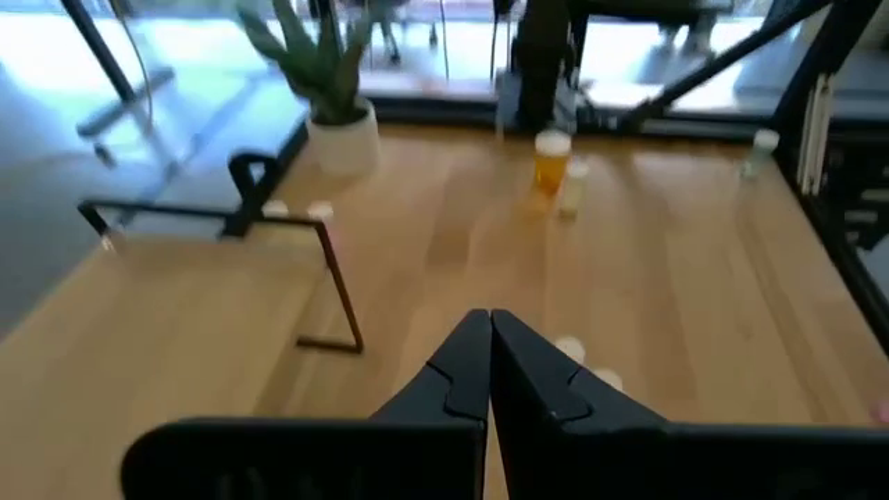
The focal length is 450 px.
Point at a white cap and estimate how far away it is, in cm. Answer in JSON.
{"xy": [550, 140], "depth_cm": 58.8}
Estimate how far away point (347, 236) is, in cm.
57.4
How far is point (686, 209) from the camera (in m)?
0.59
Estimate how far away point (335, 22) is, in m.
0.56
